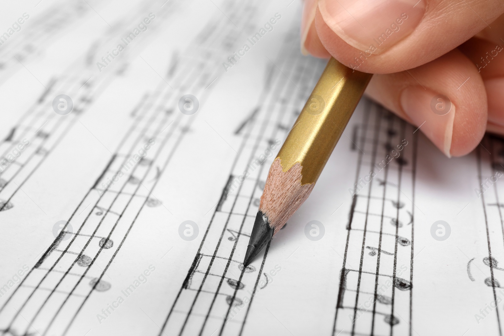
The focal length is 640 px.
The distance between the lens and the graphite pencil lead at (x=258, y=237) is 10 cm.
